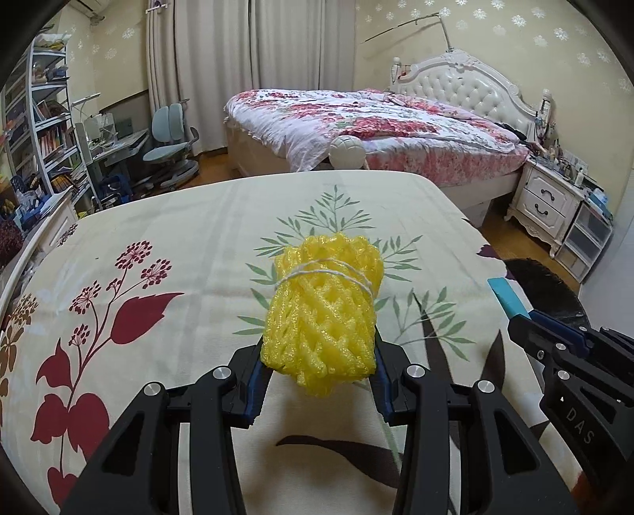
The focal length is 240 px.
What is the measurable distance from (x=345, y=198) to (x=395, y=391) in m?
0.280

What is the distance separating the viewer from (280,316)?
3.59 inches

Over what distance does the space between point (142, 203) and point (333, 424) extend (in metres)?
0.443

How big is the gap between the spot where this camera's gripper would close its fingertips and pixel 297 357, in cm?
5.4

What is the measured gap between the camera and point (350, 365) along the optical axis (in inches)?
2.90

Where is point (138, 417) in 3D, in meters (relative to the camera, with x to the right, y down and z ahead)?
(-0.055, 0.046, 0.048)

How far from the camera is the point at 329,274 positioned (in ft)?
0.305

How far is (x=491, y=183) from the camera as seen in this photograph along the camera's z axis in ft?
3.561

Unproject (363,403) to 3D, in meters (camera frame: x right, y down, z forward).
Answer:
(0.028, 0.086, 0.133)

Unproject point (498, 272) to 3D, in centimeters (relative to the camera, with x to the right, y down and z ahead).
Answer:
(20.4, 0.7, 22.1)

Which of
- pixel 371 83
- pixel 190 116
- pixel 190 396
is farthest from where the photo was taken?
pixel 371 83

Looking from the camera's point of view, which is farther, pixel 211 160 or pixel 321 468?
pixel 211 160

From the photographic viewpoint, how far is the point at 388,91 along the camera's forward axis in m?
2.372

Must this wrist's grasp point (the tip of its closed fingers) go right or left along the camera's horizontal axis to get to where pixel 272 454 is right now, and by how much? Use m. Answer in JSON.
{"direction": "left", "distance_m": 0.027}

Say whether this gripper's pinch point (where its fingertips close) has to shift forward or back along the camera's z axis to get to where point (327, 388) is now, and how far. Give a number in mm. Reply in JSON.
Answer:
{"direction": "back", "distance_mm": 52}

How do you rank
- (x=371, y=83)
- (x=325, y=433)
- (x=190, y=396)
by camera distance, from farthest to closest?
(x=371, y=83) > (x=325, y=433) > (x=190, y=396)

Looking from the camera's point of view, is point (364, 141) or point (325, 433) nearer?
point (325, 433)

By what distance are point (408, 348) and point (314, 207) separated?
20.4 centimetres

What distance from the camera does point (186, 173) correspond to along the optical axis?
75.73 inches

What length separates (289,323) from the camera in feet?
0.283

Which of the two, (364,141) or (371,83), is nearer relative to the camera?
(364,141)

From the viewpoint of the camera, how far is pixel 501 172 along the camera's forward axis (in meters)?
1.064

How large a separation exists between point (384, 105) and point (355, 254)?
1.505 meters

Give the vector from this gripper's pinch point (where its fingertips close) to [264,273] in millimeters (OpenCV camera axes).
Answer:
(-48, -29, 84)

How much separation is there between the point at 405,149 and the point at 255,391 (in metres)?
0.773

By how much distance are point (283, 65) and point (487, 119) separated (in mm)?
2236

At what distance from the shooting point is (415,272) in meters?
0.216
